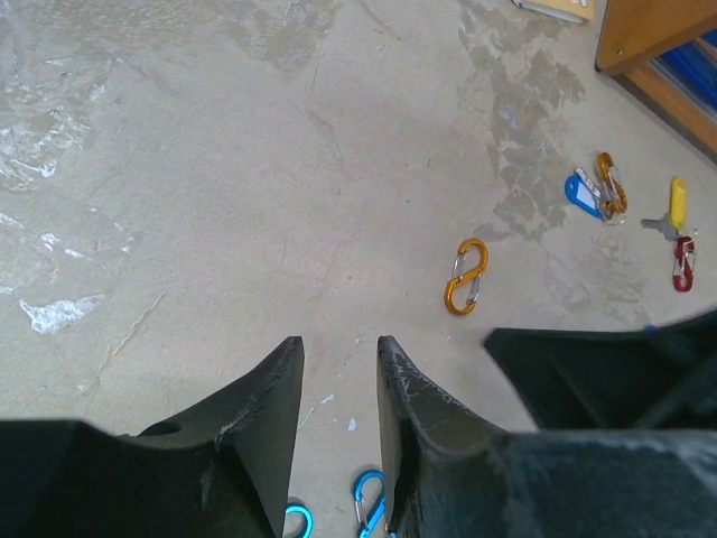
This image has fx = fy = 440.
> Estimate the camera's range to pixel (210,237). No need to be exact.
22 cm or so.
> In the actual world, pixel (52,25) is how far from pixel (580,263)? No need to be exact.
~36 cm
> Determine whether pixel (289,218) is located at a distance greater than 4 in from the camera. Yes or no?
Yes.
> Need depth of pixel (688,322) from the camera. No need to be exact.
16 cm or so.
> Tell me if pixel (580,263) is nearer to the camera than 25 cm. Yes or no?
No.
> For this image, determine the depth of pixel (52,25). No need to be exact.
It's 19 cm away.
